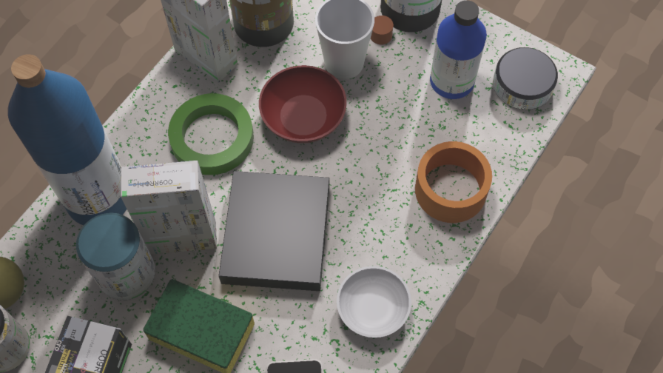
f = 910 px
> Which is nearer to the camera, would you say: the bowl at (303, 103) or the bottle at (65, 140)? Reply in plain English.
the bottle
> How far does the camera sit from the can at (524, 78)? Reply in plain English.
About 1.24 metres.
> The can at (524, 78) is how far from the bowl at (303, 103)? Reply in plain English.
It's about 0.31 metres.
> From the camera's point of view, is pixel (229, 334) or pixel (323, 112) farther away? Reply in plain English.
The farther one is pixel (323, 112).
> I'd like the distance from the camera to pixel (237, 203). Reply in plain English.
It's about 1.17 metres away.
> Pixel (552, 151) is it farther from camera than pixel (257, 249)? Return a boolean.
true
